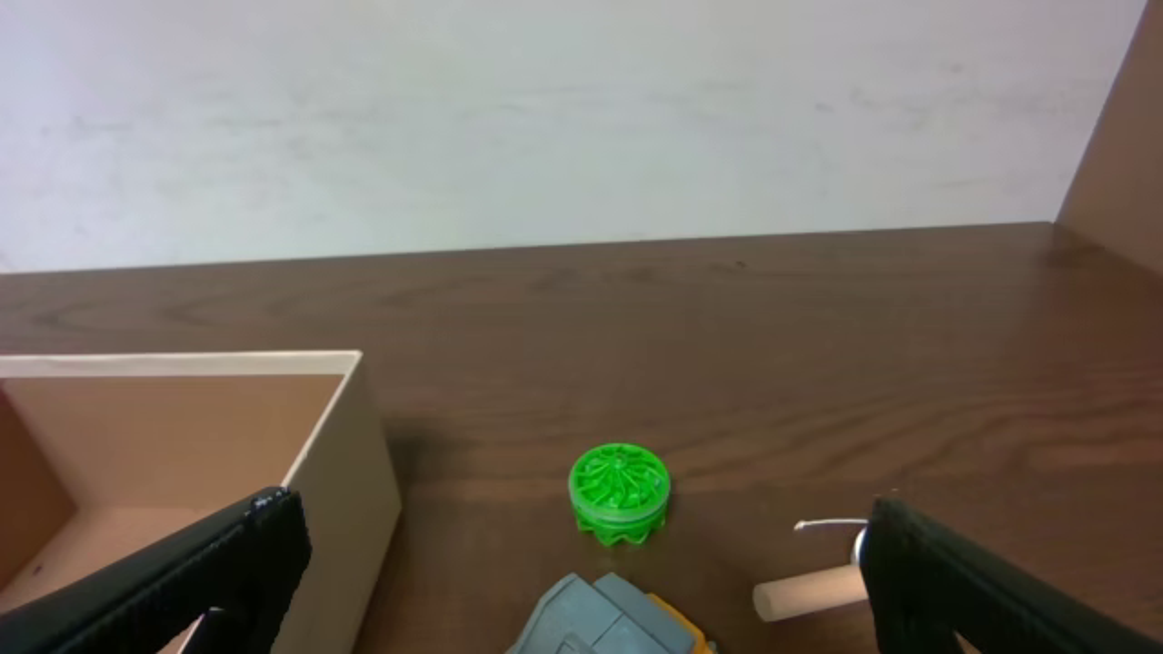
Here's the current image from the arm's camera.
### If the robot collected items in top-down order as shown in the photo, which of the green ribbed disc or the wooden handle would be collected earlier?
the green ribbed disc

### Suppose another picture is butted against this photo's right edge. Is the wooden handle nearer that shared border than the opposite edge?
yes

### If the gripper drifted off the wooden handle and ended up over the green ribbed disc, which way did it drift, right or left?
left

